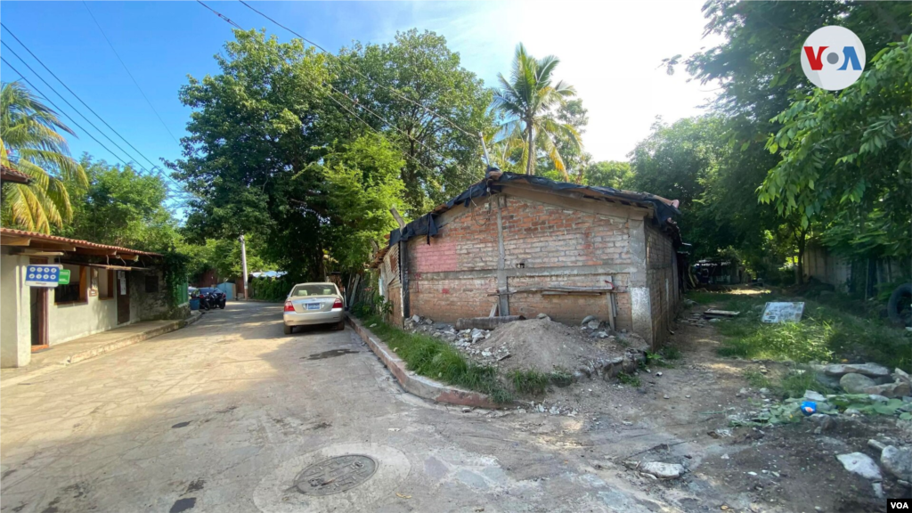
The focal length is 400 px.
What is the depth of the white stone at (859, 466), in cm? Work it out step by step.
Endpoints: (836, 456), (881, 475)
Actual size ≈ 34.8 cm
Size in the image = sqrt((881 - 836)^2 + (475 - 456)^2) = 49 px
Distance from the camera = focal length * actual size / size in the image = 400 * 34.8 / 49 = 284.1 cm
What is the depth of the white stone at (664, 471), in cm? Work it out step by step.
Endpoints: (638, 467), (684, 472)
Actual size ≈ 36.7 cm
Size in the image = sqrt((684 - 638)^2 + (472 - 467)^2) = 46 px
Distance from the camera = focal length * actual size / size in the image = 400 * 36.7 / 46 = 319.1 cm
